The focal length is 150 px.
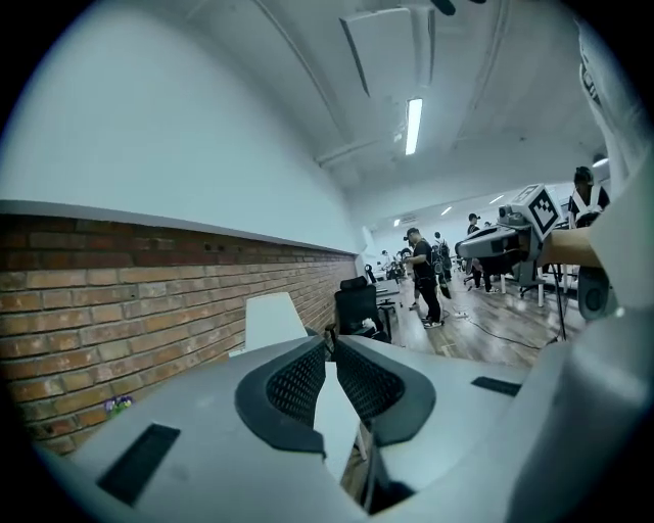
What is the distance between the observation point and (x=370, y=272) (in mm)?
3285

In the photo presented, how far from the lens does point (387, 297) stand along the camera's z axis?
1.736 meters

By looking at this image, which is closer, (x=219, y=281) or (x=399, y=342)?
(x=219, y=281)

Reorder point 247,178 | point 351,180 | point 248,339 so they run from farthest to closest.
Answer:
point 351,180 → point 247,178 → point 248,339

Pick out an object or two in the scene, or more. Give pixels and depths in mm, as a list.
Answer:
- lamp shade (273, 321): 441 mm

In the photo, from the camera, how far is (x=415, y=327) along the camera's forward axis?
2.094 meters

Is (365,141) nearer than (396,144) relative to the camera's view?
Yes

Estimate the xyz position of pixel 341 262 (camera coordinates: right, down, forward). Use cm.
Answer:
(22.2, 1.8, 259.1)

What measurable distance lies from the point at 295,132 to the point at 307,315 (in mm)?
2052

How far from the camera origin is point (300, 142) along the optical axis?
5.323 ft

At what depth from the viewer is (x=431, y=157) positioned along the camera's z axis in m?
2.633

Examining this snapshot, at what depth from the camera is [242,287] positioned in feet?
2.497

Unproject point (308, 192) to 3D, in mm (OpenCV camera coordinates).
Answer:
(-213, -710, 1511)

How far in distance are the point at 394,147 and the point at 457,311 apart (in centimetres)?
303.8

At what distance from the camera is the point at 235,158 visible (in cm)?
67.1

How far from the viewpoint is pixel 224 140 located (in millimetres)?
597

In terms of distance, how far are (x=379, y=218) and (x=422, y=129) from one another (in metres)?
1.929

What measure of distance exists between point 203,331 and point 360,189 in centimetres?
355.9
